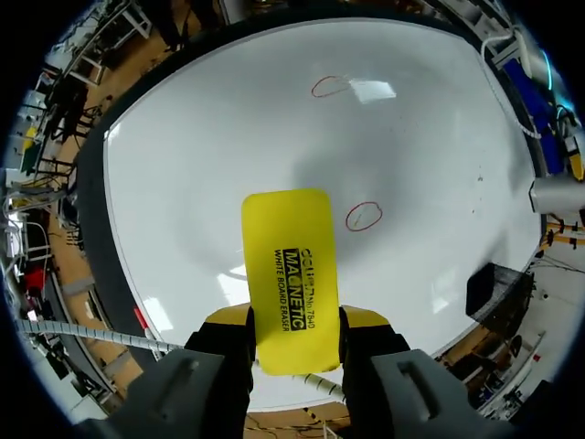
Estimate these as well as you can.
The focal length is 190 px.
What depth does the camera see the spot at pixel [292, 258] at? [inches] Roughly is fine. Use a full sentence. The distance between the lens and the spot at pixel [292, 258] is 4 in.
What distance separates the spot at pixel [292, 358] from the camera? [inches] Roughly is fine. Use a full sentence. The spot at pixel [292, 358] is at a depth of 3 in.
Guess how far the spot at pixel [406, 82] is from the lens. [inches] Roughly is fine. Use a full sentence. The z-distance from the camera to the spot at pixel [406, 82] is 7 in.
